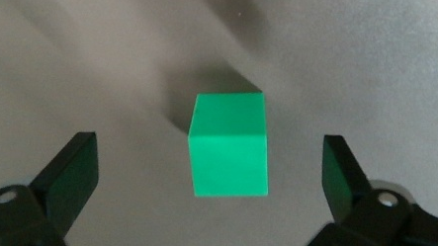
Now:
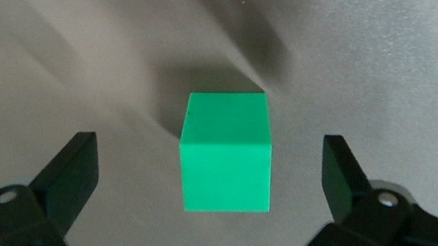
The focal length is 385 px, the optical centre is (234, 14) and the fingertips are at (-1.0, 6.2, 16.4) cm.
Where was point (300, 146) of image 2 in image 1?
[296, 140]
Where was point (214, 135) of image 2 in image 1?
[216, 127]
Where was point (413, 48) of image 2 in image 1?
[396, 49]
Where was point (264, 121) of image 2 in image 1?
[261, 116]
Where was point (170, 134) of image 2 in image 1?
[179, 128]
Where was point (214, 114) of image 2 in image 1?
[216, 110]
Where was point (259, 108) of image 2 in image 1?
[257, 106]
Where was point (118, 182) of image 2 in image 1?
[132, 169]
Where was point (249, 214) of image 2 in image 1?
[250, 198]
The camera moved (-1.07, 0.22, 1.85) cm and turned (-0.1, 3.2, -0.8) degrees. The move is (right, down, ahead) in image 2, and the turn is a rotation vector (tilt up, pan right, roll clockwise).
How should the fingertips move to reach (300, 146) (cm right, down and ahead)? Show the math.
Same point in image 1: (296, 140)
Lens distortion: small
With the camera's turn undone = (296, 140) rotated by (0.1, -3.2, 0.8) degrees = (272, 139)
Shift in x = 272 - 300 = -28 px
Pixels from centre = 272 - 234 = 38 px
Depth = (focal length * move right - pixels from centre * move ahead) / shift = (385 * (-1.07) - 38 * 1.85) / (-28) = (-411.95 - 70.3) / (-28) = -482.25 / (-28) = 17.2 cm
Right of the camera = (x - centre x) * depth / focal length = (300 - 234) * 17.2 / 385 = 2.9 cm
Down from the camera = (y - centre y) * depth / focal length = (146 - 14) * 17.2 / 385 = 5.9 cm
Offset = (right, down, depth) - fingertips = (2.9, 5.9, 17.2) - (-1.0, 6.2, 16.4) = (3.9, -0.3, 0.8) cm
Is that point where the fingertips would close? maybe
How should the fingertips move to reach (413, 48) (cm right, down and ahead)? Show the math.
Same point in image 1: (396, 49)
Lens distortion: small
With the camera's turn undone = (396, 49) rotated by (0.1, -3.2, 0.8) degrees = (371, 50)
Shift in x = 371 - 413 = -42 px
Pixels from centre = 371 - 234 = 137 px
Depth = (focal length * move right - pixels from centre * move ahead) / shift = (385 * (-1.07) - 137 * 1.85) / (-42) = (-411.95 - 253.45) / (-42) = -665.4 / (-42) = 15.8 cm
Right of the camera = (x - centre x) * depth / focal length = (413 - 234) * 15.8 / 385 = 7.3 cm
Down from the camera = (y - centre y) * depth / focal length = (48 - 14) * 15.8 / 385 = 1.4 cm
Offset = (right, down, depth) - fingertips = (7.3, 1.4, 15.8) - (-1.0, 6.2, 16.4) = (8.3, -4.8, -0.6) cm
Is that point where the fingertips would close? no
